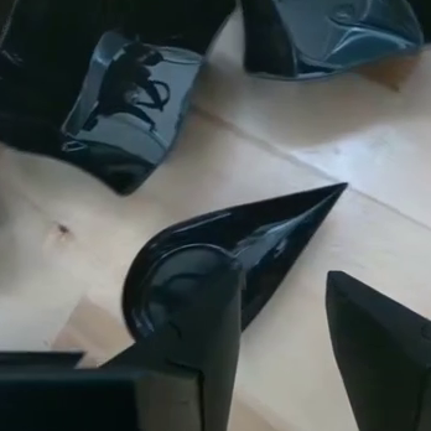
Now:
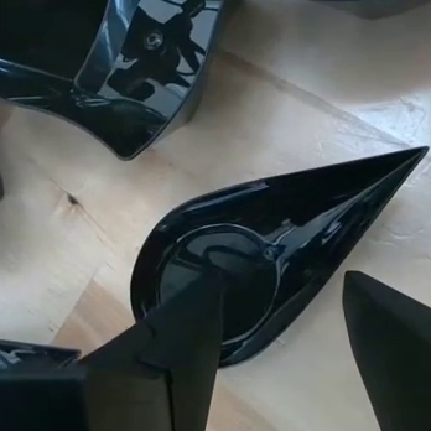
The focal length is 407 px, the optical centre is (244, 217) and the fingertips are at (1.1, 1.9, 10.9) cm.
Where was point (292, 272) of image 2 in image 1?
[254, 279]
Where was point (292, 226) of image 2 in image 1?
[251, 243]
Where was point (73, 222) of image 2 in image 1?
[64, 248]
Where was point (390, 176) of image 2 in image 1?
[323, 203]
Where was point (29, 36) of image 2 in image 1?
[26, 92]
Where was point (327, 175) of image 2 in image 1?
[277, 204]
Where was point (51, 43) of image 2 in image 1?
[44, 97]
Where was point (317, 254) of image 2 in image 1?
[270, 265]
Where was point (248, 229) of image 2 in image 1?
[218, 247]
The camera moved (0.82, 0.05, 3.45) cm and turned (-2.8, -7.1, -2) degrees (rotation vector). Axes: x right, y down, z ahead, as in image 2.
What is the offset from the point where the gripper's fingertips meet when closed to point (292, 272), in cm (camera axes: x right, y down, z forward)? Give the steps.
Same point in image 1: (254, 279)
Lens distortion: small, but the parallax is too slight for a reliable depth
Depth: about 11.7 cm
Right of the camera = (x - centre x) * depth / focal length = (292 - 244) * 11.7 / 407 = 1.4 cm
Down from the camera = (y - centre y) * depth / focal length = (272 - 217) * 11.7 / 407 = 1.6 cm
From the fingertips = (right, down, depth) - fingertips = (1.4, 1.6, 11.7) - (1.1, 1.9, 10.9) = (0.3, -0.3, 0.8) cm
Would the fingertips close on that exact spot? maybe
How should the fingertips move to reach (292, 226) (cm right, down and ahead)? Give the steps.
Same point in image 1: (251, 243)
Lens distortion: small
Without the rotation = (251, 243) rotated by (2.8, 7.1, 2) degrees = (301, 224)
Disparity in x = 301 - 292 = 9 px, too small to triangulate
Depth: about 11.7 cm
Right of the camera = (x - centre x) * depth / focal length = (292 - 244) * 11.7 / 407 = 1.4 cm
Down from the camera = (y - centre y) * depth / focal length = (226 - 217) * 11.7 / 407 = 0.3 cm
From the fingertips = (right, down, depth) - fingertips = (1.4, 0.3, 11.7) - (1.1, 1.9, 10.9) = (0.3, -1.6, 0.8) cm
Would the fingertips close on that exact spot? maybe
